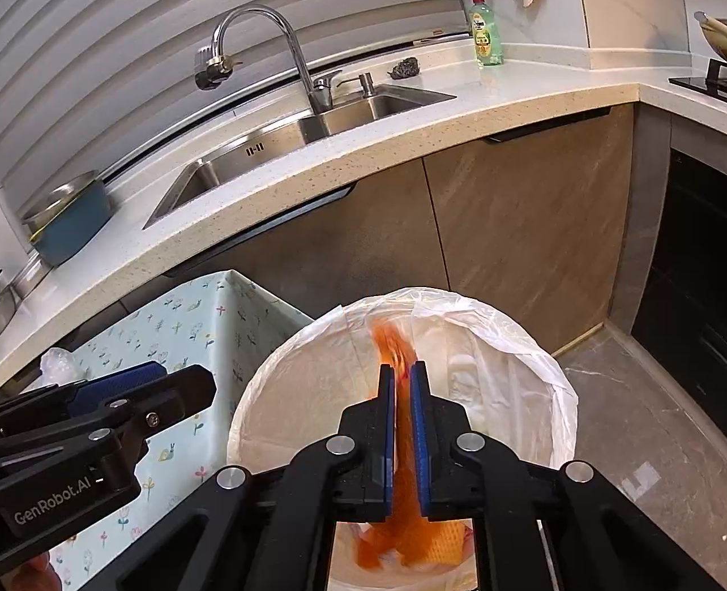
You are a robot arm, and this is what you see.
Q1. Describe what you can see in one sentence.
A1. My black gripper is holding something orange over a bin with a white liner, in a kitchen with a sink, a pale countertop, brown cabinets and a table covered by a patterned cloth.

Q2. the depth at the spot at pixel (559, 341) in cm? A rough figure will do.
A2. 88 centimetres

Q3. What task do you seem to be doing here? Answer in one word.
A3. Discarding

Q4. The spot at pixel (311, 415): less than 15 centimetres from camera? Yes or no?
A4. no

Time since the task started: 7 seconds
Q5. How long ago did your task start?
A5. It started 7 seconds ago.

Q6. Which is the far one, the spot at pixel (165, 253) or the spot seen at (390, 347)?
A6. the spot at pixel (165, 253)

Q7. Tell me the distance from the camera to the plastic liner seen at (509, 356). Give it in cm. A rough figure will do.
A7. 25 centimetres

